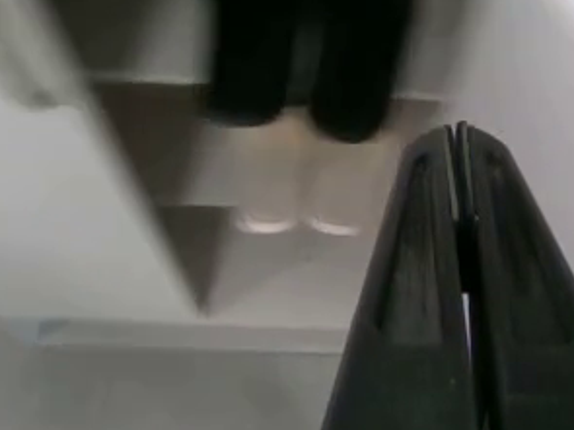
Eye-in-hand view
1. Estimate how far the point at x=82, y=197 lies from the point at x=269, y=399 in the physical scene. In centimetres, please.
Somewhere around 47.2 cm.
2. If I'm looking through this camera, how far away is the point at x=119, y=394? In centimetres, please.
Around 99.5 cm.
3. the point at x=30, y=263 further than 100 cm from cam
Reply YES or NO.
NO
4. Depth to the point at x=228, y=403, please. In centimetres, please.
Somewhere near 97.3 cm.
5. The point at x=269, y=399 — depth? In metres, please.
I'd say 0.970 m.
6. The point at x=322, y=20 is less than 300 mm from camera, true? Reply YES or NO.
NO
